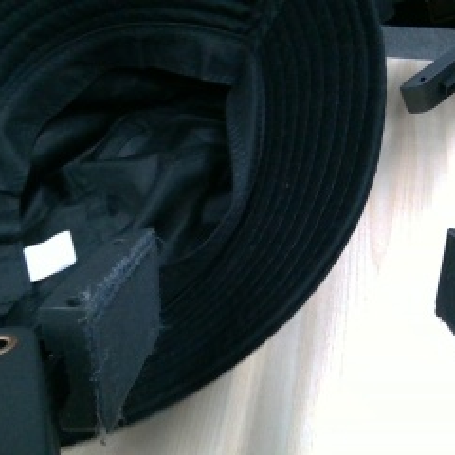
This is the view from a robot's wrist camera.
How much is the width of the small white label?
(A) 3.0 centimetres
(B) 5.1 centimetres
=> A
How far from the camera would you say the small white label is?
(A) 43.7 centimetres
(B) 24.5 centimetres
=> B
